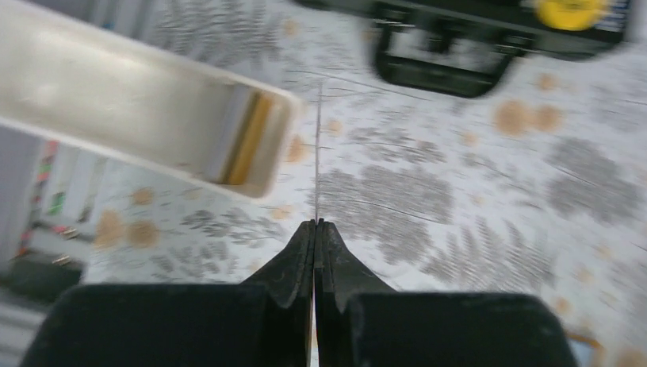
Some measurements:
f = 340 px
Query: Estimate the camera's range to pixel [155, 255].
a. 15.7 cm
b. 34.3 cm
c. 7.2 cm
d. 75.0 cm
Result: b. 34.3 cm
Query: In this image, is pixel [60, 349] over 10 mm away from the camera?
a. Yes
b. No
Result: a. Yes
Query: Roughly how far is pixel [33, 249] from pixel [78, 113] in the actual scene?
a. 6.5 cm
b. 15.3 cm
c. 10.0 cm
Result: b. 15.3 cm
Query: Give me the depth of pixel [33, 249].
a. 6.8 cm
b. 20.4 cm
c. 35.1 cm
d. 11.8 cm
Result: c. 35.1 cm
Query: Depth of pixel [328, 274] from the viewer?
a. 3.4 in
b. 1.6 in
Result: a. 3.4 in
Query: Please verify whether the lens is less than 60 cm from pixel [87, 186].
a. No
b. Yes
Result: b. Yes
